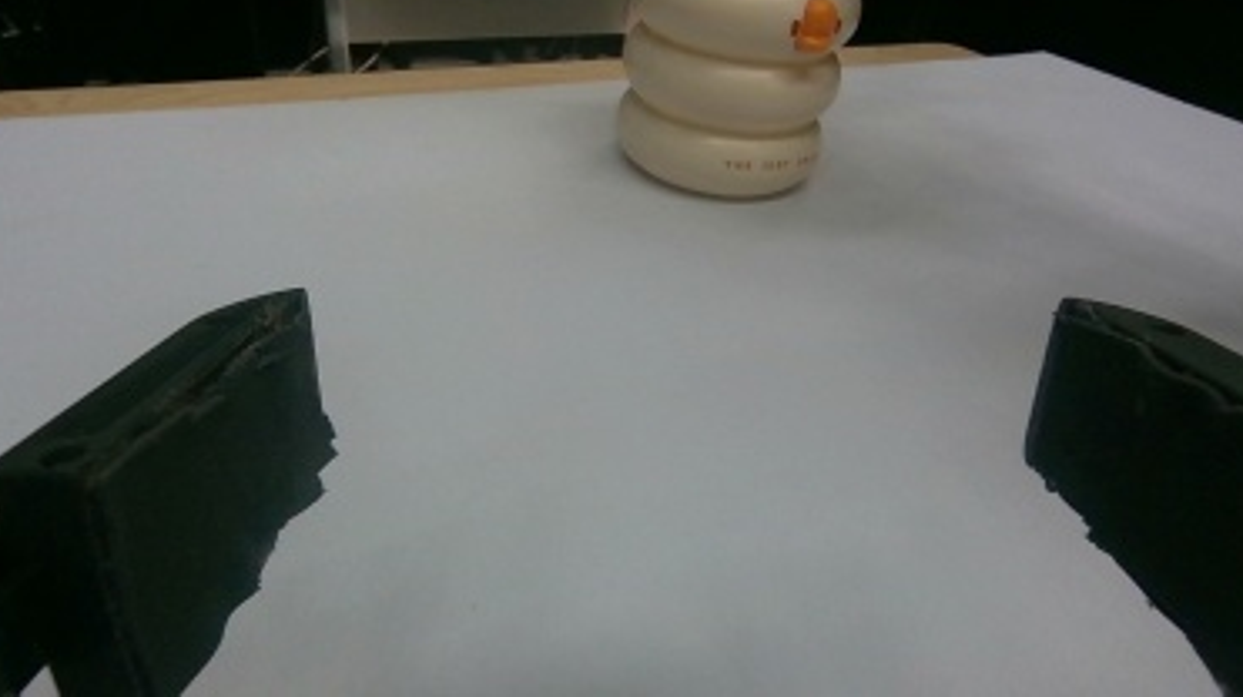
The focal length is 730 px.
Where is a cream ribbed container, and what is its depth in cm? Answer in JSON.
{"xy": [738, 35], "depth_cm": 29.6}
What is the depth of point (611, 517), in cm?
18.9
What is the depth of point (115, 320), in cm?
23.3
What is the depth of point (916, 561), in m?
0.187
